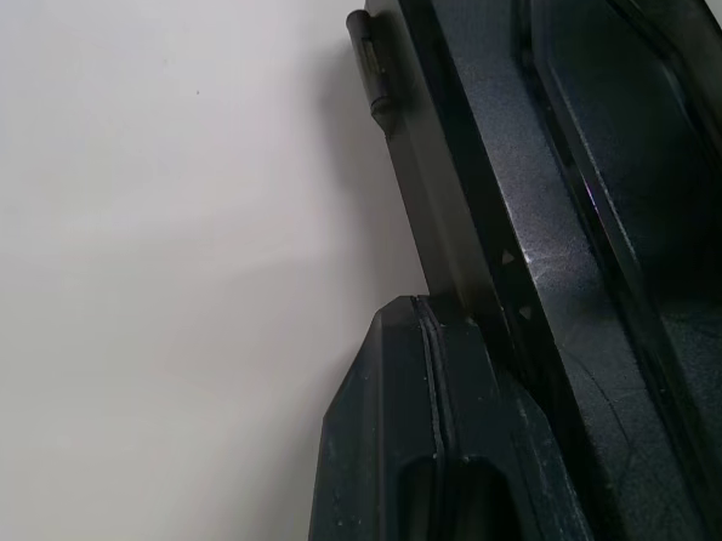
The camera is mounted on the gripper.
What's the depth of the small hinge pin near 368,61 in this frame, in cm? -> 10.7
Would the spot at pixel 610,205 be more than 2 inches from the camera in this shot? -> yes
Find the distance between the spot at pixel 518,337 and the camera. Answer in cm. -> 7.2
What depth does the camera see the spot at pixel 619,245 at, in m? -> 0.079
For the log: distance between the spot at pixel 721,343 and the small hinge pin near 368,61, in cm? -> 8.7
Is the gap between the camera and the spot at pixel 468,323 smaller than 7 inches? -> yes
